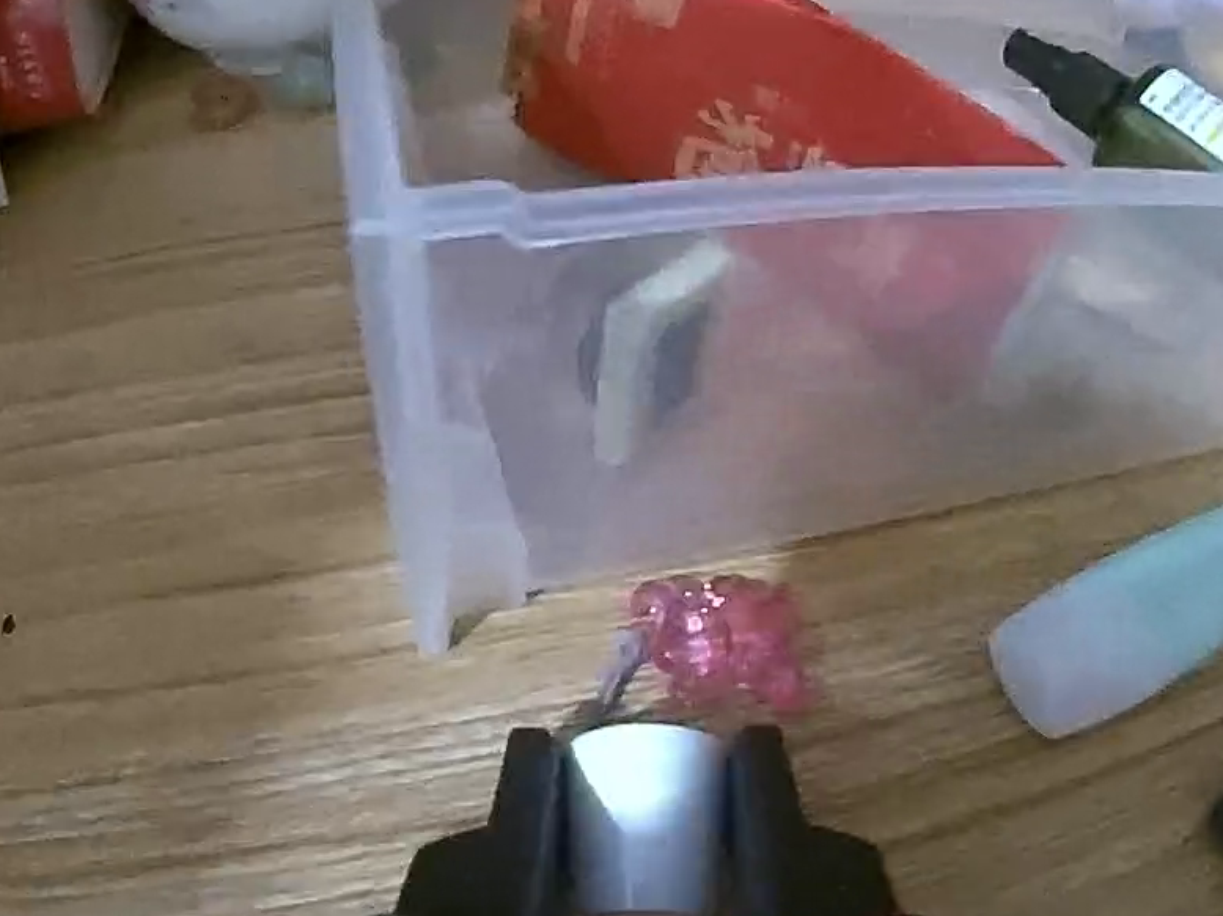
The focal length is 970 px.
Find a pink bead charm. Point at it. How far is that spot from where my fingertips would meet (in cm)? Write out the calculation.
Where the fingertips would meet: at (647, 766), depth ≈ 13.1 cm
Pink bead charm: at (720, 641), depth ≈ 14.8 cm
Ahead = object depth - fingertip depth = 14.8 - 13.1 = 1.7 cm
Right of the fingertips ≈ 1.1 cm
Down from the fingertips ≈ -1.5 cm
Straight-line distance = sqrt(ahead^2 + right^2 + down^2) = sqrt(1.7^2 + 1.1^2 + (-1.5)^2) = 2.5 cm
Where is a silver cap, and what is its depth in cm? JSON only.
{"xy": [645, 822], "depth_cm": 10.9}
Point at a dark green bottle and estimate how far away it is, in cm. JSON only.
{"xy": [1168, 107], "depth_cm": 21.0}
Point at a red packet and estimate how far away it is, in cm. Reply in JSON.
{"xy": [744, 68], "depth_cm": 17.7}
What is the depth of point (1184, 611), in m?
0.15
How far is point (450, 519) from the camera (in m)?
0.12
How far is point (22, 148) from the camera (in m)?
0.21
